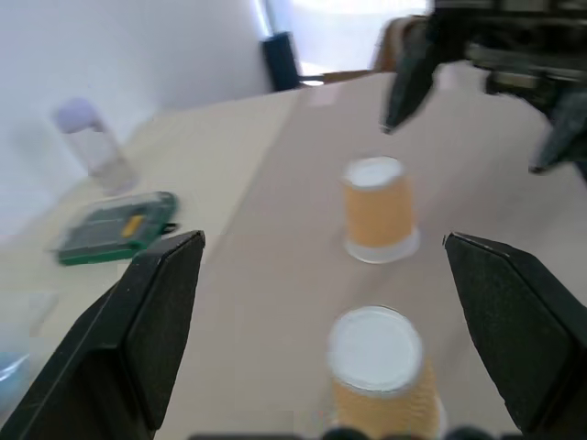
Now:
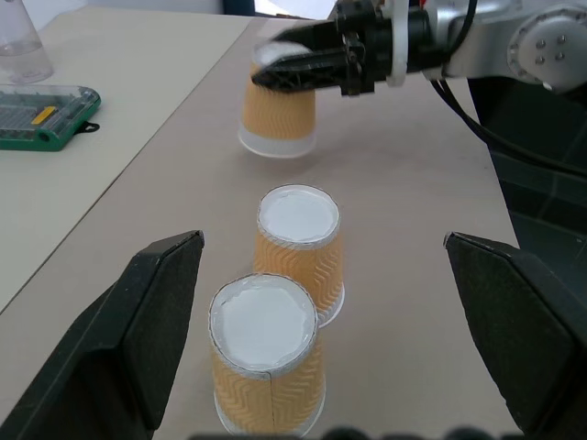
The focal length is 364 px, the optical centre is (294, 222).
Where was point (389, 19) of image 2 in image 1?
moved
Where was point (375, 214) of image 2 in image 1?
hidden
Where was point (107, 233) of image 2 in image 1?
[195, 336]
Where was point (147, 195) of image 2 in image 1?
[227, 291]
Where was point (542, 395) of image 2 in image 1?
on the gripper
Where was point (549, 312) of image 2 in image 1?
on the gripper
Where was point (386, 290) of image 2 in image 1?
hidden
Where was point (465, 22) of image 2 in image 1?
moved
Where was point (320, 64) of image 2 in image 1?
moved
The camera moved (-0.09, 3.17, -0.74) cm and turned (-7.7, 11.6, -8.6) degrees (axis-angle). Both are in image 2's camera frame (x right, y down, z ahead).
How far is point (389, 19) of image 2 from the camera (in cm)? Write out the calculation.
In image 1: it moved, so can't triangulate
Depth ≈ 27.7 cm
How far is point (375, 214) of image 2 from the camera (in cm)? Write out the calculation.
In image 1: hidden, so can't triangulate
Depth ≈ 33.3 cm
